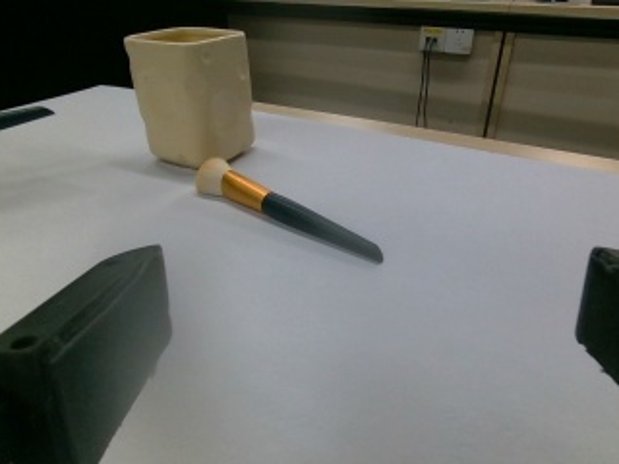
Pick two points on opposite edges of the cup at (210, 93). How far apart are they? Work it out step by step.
Physical size ~ 9.6 cm
Opposite edges: (139, 104), (250, 88)
Apparent size = sqrt((250 - 139)**2 + (104 - 88)**2) = 112 px
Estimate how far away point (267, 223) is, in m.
0.304
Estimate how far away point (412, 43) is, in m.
1.420
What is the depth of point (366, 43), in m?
1.485
